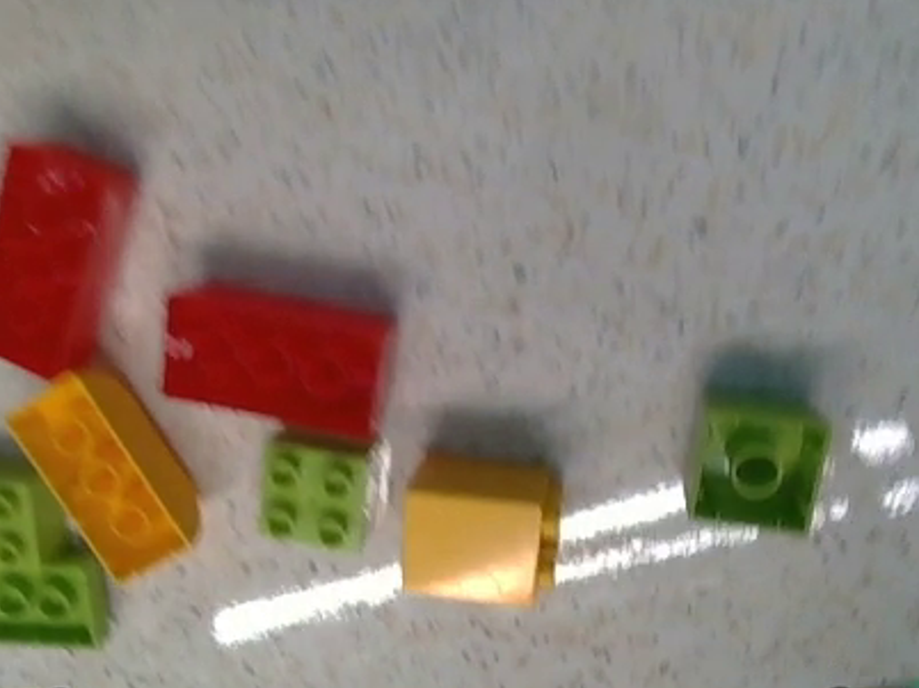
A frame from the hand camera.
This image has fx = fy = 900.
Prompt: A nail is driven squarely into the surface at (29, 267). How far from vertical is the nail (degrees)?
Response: 2°

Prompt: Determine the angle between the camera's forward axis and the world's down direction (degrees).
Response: 16°

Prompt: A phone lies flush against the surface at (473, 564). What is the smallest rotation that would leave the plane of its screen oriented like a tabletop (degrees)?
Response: 3°

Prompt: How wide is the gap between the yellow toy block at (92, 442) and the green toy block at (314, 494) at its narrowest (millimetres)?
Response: 23 mm

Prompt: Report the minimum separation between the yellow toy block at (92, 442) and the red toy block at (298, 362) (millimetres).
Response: 21 mm

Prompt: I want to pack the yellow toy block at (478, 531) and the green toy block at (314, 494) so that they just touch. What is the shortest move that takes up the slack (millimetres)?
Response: 14 mm

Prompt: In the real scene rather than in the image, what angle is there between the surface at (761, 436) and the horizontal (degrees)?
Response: 5°

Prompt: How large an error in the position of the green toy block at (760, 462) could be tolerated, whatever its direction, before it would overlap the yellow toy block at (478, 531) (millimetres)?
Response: 35 mm

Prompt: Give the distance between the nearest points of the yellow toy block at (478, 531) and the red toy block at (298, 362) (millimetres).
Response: 16 mm

